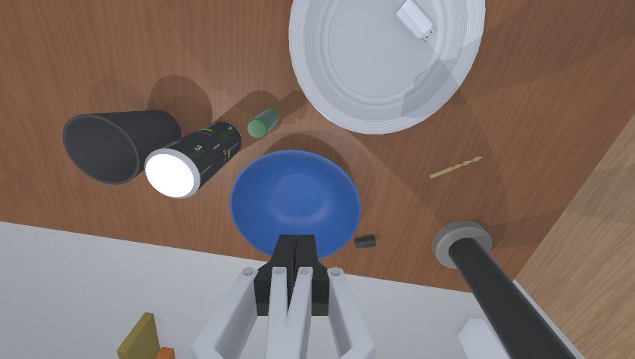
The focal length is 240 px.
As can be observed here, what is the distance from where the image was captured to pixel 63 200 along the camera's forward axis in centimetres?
40.3

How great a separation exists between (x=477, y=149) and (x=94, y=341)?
259.0 centimetres

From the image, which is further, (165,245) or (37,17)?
(165,245)

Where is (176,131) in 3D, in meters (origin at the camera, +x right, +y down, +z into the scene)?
(-0.198, -0.068, 0.333)

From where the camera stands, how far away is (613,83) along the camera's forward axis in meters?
0.300

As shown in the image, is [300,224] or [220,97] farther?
[300,224]

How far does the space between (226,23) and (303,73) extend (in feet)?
0.355

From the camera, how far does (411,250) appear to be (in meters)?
0.424

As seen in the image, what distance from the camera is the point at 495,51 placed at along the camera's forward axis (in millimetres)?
289

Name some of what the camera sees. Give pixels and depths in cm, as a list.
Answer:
- plate (381,58): 29.3 cm
- bowl (294,201): 38.4 cm
- plug (365,242): 39.8 cm
- cylinder (263,123): 26.0 cm
- cup (112,147): 29.7 cm
- can (192,159): 22.5 cm

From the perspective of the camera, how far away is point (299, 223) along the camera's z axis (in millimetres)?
400

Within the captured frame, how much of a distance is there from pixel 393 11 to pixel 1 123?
567 mm

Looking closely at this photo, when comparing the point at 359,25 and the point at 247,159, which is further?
the point at 247,159

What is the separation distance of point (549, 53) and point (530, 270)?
44.4cm

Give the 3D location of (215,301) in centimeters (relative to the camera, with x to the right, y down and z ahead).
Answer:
(-63.9, 75.9, 147.9)

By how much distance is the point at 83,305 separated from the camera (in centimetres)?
153.9

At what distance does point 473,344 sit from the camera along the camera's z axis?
1.403 metres

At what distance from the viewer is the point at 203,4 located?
279 millimetres
